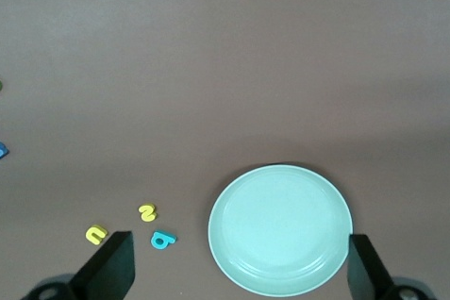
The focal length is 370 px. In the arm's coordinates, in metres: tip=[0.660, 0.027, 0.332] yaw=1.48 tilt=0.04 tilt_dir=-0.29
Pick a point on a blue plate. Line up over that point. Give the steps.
Blue plate: at (279, 229)
Spot straight below the gripper: (259, 114)
Gap right in the picture ≈ 0.025 m
Gap up in the picture ≈ -0.166 m
Picture right, in the arm's axes = (cos(yaw), sin(yaw)) = (cos(1.48), sin(1.48)) = (0.091, 0.996)
Picture up, in the arm's axes = (-sin(yaw), cos(yaw)) = (-0.996, 0.091)
Move = gap right × picture right + gap up × picture up = 0.025 × (0.091, 0.996) + (-0.166) × (-0.996, 0.091) = (0.168, 0.010) m
Target = tip + move = (0.660, 0.027) + (0.168, 0.010) = (0.828, 0.037) m
Distance to move = √(0.168² + 0.010²) = 0.168 m
Already lined up (within 0.02 m)? 0.168 ≥ 0.02, so no
